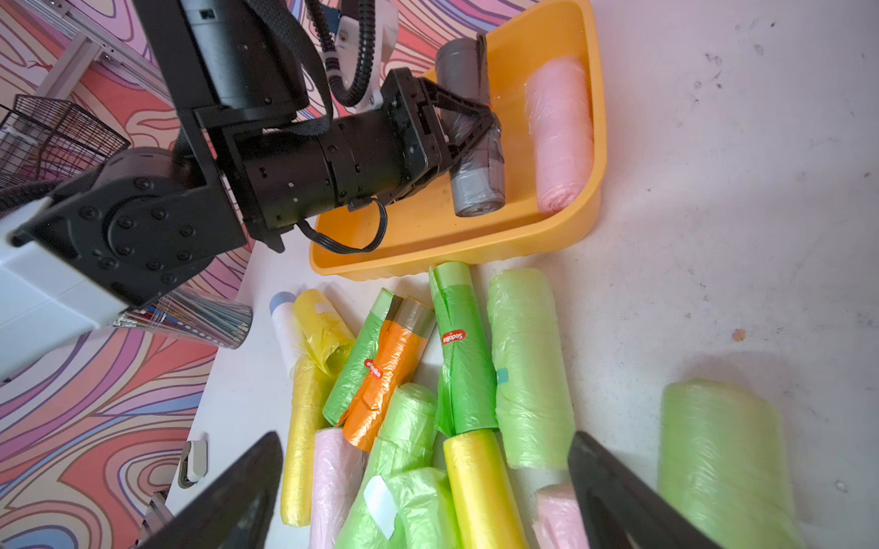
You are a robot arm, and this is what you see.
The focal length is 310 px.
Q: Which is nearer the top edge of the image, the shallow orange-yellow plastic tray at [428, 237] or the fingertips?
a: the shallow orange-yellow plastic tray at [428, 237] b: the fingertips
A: a
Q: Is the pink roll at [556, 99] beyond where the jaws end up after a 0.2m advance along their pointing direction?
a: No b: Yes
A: b
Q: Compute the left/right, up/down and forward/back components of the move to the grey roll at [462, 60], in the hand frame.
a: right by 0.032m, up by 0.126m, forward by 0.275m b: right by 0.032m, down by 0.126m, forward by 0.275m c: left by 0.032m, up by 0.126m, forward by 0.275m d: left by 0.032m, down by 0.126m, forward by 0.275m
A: a
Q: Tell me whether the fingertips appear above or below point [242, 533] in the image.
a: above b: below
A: a
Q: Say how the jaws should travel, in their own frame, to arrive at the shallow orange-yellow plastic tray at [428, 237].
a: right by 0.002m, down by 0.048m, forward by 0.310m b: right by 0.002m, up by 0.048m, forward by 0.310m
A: a
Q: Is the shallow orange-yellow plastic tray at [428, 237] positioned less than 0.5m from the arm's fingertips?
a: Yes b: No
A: a
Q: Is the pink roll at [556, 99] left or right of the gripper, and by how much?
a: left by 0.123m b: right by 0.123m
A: b
